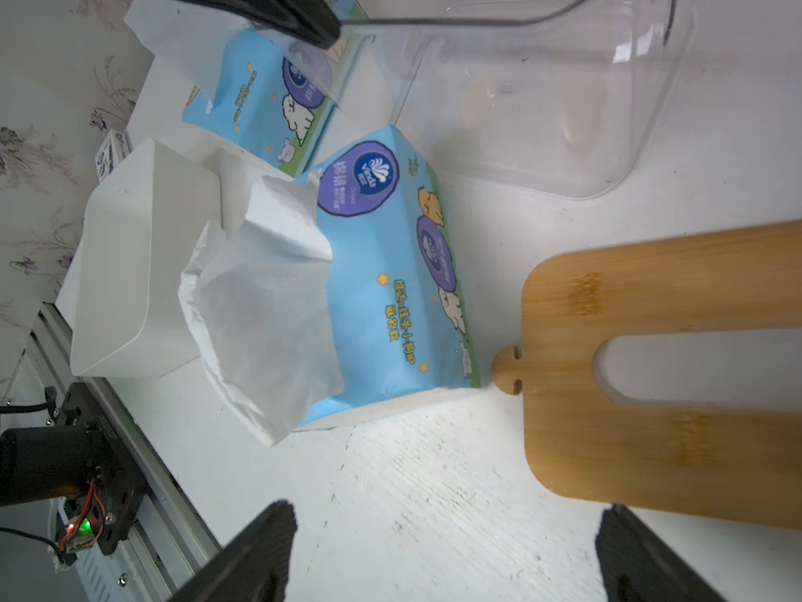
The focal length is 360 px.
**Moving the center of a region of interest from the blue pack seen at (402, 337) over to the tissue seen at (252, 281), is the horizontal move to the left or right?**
Left

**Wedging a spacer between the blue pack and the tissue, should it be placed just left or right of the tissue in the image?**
Right

